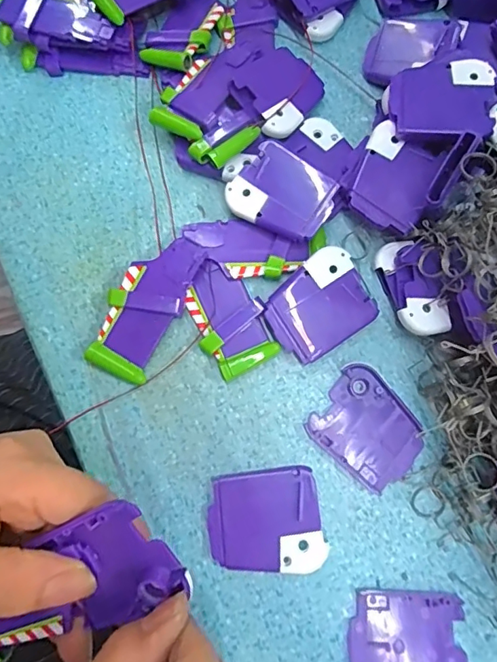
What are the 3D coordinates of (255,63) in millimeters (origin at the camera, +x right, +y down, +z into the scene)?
(5, -180, 320)

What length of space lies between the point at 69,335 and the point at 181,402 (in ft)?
0.266

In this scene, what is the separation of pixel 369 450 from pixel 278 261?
12.2 cm

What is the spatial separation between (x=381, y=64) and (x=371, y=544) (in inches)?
11.91

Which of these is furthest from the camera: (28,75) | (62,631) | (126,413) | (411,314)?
(28,75)

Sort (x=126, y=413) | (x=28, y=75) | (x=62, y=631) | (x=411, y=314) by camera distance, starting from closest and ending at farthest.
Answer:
(x=62, y=631)
(x=411, y=314)
(x=126, y=413)
(x=28, y=75)

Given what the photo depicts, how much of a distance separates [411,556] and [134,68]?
35.5cm

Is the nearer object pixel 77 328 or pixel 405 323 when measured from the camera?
pixel 405 323

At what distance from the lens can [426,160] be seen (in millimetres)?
290

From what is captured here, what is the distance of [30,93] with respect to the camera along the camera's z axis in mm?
346

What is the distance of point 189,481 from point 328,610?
10.0cm

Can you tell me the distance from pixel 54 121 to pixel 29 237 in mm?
85

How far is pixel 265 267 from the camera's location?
30.9 centimetres

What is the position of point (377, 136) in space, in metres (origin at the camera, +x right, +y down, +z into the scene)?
(0.079, -0.120, 0.294)

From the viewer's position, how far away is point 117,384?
0.313 m

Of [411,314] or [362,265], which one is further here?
[362,265]

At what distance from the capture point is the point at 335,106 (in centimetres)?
33.6

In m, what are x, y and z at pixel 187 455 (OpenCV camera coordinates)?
(-0.035, 0.070, 0.307)

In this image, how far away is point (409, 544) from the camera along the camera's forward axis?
0.965 ft

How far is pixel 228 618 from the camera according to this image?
0.294m

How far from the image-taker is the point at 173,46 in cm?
32.9

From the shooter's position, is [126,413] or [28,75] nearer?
[126,413]

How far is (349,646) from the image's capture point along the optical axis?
0.287m
